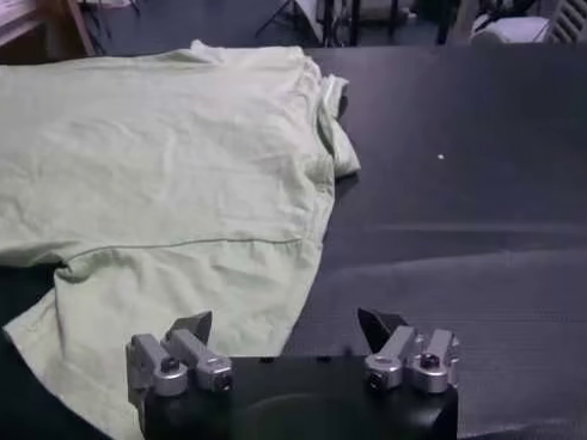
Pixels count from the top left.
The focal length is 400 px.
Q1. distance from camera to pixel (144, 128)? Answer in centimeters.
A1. 42 cm.

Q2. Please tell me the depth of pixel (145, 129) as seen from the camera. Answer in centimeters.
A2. 42 cm.

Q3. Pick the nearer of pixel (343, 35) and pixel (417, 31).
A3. Pixel (343, 35).

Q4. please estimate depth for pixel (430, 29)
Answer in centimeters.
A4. 301 cm.

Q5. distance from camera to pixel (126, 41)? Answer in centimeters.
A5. 309 cm.

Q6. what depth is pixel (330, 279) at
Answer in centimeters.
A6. 27 cm.

